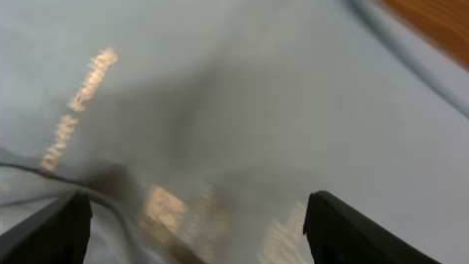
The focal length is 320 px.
How much lateral travel brings the tool tip in line with the grey garment at (263, 102), in millimetres? Format: JSON Use signs: + is right.
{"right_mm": 34}

Determine the axial distance between the fingertips and the grey garment at (263, 102). Report lengths in millimetres. Format: JSON
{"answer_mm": 78}

